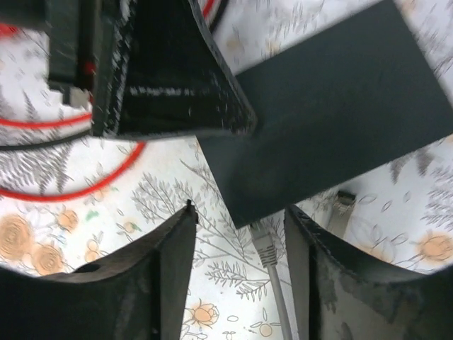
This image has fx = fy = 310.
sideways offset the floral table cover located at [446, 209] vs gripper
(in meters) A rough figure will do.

0.14 m to the right

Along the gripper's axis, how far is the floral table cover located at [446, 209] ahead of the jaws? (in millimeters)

about 33 mm

